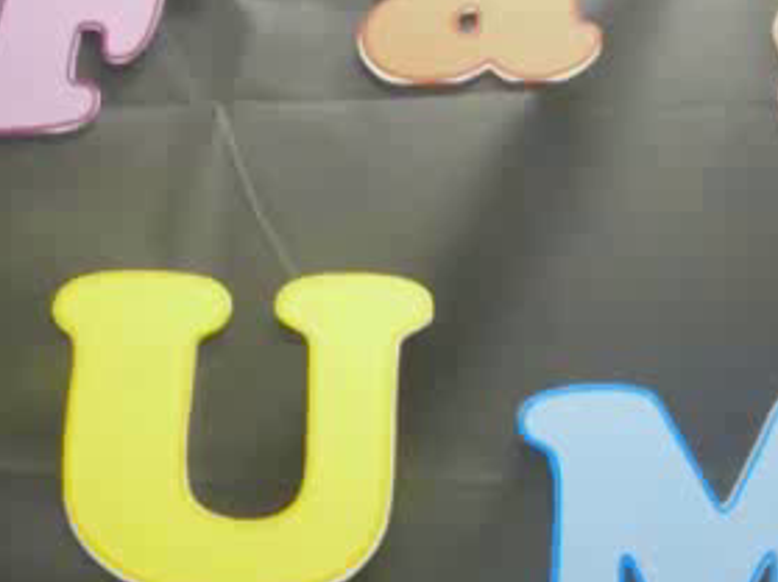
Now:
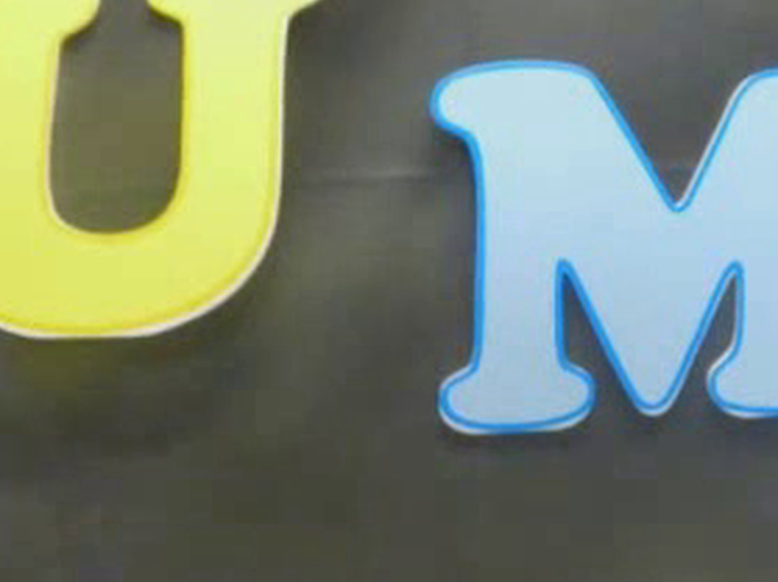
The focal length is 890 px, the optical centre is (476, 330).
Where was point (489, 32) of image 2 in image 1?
[566, 344]
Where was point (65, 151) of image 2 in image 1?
[200, 441]
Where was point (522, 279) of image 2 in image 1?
[592, 569]
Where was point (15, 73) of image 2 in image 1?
[155, 365]
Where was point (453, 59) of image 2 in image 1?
[537, 377]
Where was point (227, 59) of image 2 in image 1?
[347, 377]
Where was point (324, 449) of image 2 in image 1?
out of view
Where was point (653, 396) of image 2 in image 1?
out of view
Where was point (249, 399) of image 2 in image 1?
out of view
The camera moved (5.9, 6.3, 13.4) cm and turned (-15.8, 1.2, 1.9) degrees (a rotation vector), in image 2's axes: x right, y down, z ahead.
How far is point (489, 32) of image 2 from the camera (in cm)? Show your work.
In image 1: (566, 344)
Lens distortion: too large to triangulate
Estimated depth ≈ 70.1 cm
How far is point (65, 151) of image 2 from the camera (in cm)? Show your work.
In image 1: (200, 441)
Lens distortion: too large to triangulate
Estimated depth ≈ 66.6 cm
